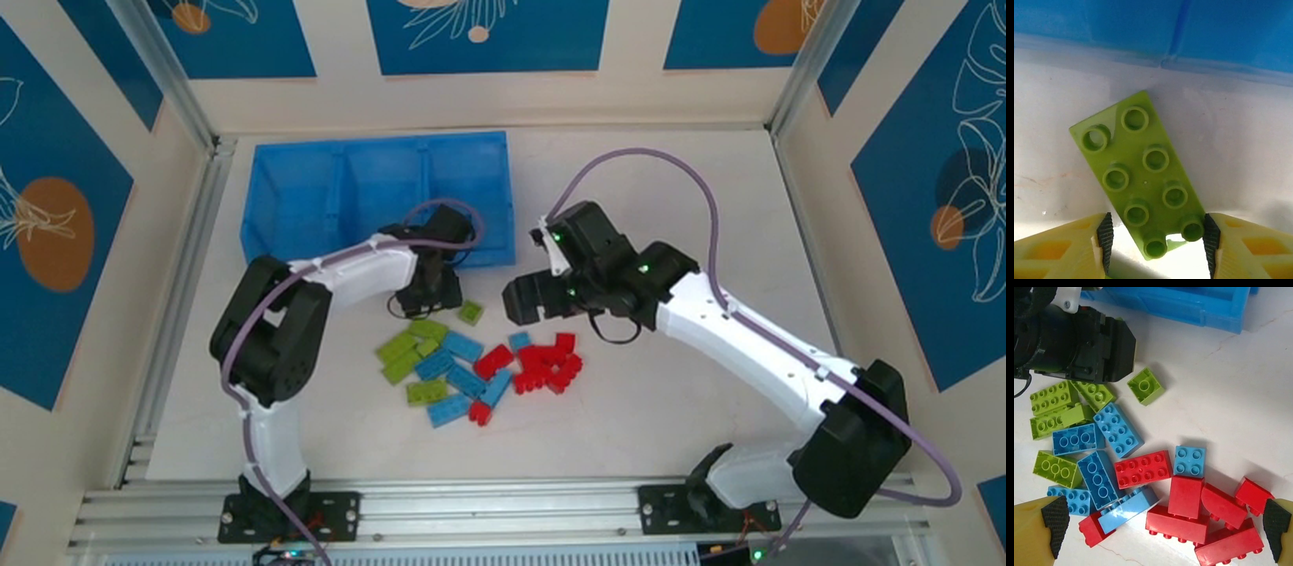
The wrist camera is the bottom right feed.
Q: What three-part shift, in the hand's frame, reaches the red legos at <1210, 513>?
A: 4.5 centimetres right, 10.8 centimetres down, 9.5 centimetres forward.
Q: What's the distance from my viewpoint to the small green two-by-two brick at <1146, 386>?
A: 27.6 centimetres.
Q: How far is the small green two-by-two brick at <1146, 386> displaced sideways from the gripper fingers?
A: 2.3 centimetres left.
